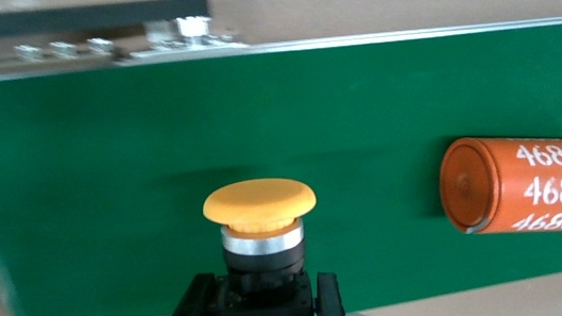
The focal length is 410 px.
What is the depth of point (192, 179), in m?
0.192
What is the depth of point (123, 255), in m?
0.199
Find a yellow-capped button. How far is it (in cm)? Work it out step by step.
Position in the image: (260, 205)
Edges: (203, 206), (312, 206)
Size in the image = 312 - 203 = 109 px
Real size ≈ 3.8 cm
Distance = focal length * real size / size in the image = 410 * 3.8 / 109 = 14.3 cm
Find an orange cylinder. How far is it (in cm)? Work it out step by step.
Position in the image: (501, 184)
Edges: (533, 139), (533, 231)
Size in the image = 231 - 139 = 92 px
Real size ≈ 4.4 cm
Distance = focal length * real size / size in the image = 410 * 4.4 / 92 = 19.6 cm
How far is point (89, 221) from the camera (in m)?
0.192
